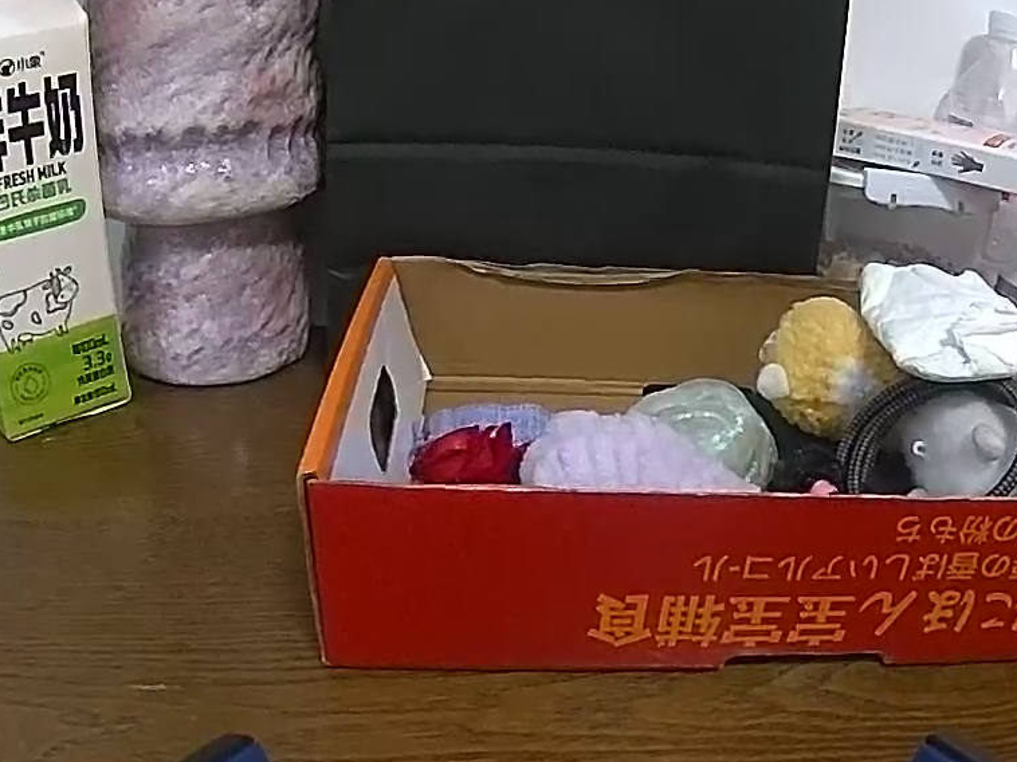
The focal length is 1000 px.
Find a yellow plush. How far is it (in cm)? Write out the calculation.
Location: (817, 358)
Endpoints: (778, 323), (863, 407)
Span in pixels = sqrt((863 - 778)**2 + (407 - 323)**2) = 120 px
True span ~ 4.9 cm
Depth = focal length * true span / span in pixels = 1000 * 4.9 / 120 = 40.8 cm
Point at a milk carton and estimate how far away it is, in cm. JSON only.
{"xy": [24, 192], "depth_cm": 39.0}
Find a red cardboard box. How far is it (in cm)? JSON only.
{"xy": [730, 588], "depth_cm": 30.5}
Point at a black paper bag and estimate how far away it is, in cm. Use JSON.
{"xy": [596, 3], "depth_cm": 43.3}
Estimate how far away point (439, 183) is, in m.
0.466
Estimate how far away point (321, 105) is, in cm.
46.5
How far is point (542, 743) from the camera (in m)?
0.293
